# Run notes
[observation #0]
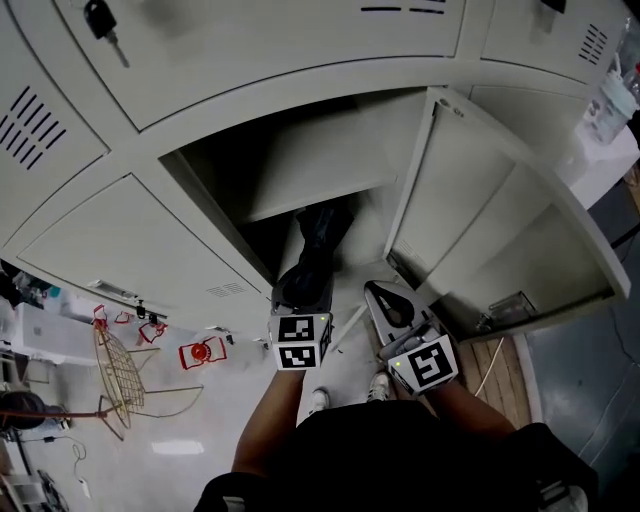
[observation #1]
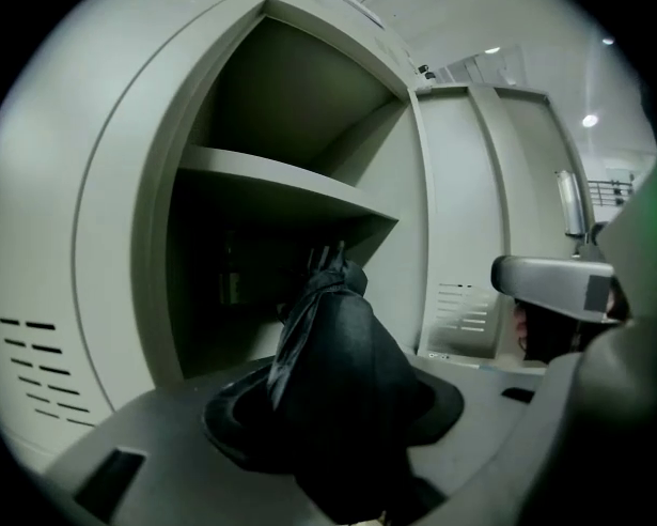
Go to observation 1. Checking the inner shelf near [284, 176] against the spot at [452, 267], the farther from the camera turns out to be the spot at [452, 267].
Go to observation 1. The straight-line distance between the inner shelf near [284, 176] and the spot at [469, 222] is 21.7cm.
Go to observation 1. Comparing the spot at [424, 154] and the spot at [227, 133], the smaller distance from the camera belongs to the spot at [424, 154].
